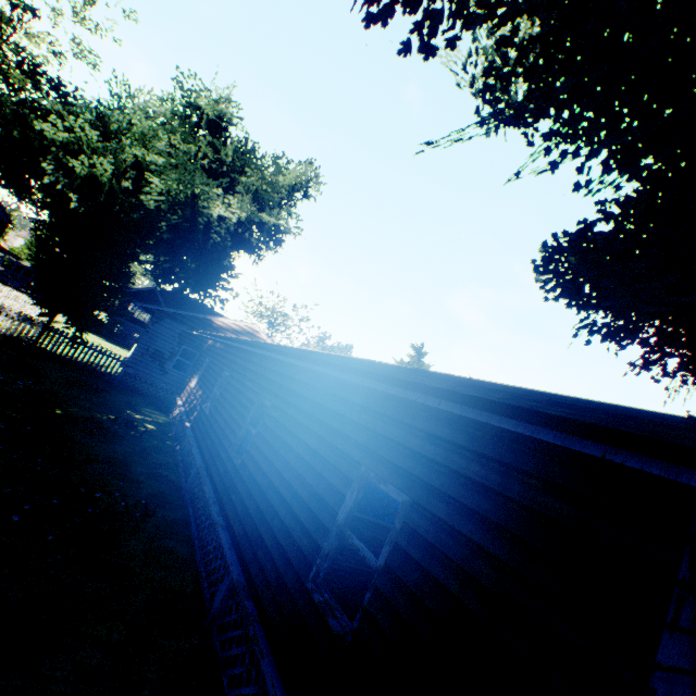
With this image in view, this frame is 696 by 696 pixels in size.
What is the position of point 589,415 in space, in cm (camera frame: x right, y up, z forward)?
(142, -40, 204)

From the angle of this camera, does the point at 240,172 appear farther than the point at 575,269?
Yes

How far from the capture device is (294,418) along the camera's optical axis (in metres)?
6.88

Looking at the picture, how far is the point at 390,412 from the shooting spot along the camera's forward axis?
15.5 ft

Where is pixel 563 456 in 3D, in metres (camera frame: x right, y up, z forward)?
(1.64, -0.82, 2.64)

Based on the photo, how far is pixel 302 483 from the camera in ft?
18.1

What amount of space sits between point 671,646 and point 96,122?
41.1 m

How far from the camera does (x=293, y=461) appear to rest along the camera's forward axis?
20.0 ft

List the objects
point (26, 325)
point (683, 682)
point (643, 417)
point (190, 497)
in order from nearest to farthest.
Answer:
1. point (683, 682)
2. point (643, 417)
3. point (190, 497)
4. point (26, 325)

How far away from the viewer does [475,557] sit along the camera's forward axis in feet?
9.72

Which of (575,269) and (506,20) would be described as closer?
(506,20)

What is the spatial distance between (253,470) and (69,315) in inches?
481

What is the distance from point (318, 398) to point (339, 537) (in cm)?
258

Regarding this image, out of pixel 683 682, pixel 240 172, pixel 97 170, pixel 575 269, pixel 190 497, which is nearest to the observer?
pixel 683 682

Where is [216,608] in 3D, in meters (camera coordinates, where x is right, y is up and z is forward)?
(-2.15, -4.28, 5.72)

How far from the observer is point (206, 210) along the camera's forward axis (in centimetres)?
2844

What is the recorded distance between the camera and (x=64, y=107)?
89.0ft

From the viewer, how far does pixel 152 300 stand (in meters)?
47.0

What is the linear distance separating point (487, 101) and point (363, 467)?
23.2 ft

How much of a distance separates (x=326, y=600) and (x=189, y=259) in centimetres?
3856

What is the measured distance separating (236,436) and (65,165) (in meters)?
32.6

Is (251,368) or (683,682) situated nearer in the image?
(683,682)

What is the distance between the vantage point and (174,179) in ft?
90.7
